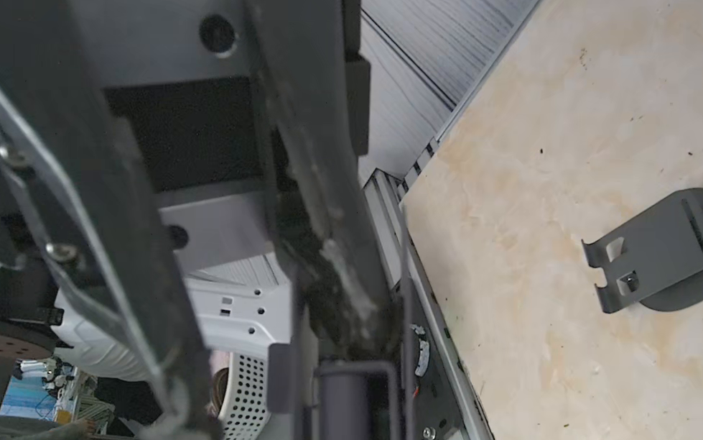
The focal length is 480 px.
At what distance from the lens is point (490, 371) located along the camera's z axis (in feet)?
1.394

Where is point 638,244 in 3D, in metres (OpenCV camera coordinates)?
(0.209, 0.017, 0.327)

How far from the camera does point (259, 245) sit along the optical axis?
0.133m

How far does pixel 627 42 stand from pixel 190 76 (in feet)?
1.428

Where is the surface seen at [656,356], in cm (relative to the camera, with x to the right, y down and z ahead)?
(21.4, 8.8, 30.4)

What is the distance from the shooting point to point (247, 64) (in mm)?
108

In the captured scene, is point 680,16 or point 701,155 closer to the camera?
point 701,155

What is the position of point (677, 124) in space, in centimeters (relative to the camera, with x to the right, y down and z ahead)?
(25.1, -6.8, 35.4)

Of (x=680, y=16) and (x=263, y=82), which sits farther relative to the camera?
(x=680, y=16)

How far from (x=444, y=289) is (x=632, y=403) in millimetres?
240

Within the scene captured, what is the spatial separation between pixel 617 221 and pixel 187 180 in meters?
0.353

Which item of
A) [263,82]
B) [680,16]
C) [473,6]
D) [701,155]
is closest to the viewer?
[263,82]

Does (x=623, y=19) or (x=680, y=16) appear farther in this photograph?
(x=623, y=19)

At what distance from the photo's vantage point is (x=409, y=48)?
2.052ft

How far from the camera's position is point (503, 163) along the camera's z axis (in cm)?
50.6

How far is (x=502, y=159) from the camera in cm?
50.9

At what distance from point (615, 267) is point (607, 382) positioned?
0.264 ft

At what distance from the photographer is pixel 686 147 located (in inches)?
13.38

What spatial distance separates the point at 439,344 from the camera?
1.624 ft

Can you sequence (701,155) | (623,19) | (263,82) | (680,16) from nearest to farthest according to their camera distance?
(263,82) → (701,155) → (680,16) → (623,19)

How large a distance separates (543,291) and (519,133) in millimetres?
171

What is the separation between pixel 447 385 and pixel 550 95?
288mm

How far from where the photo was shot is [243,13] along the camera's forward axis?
102mm
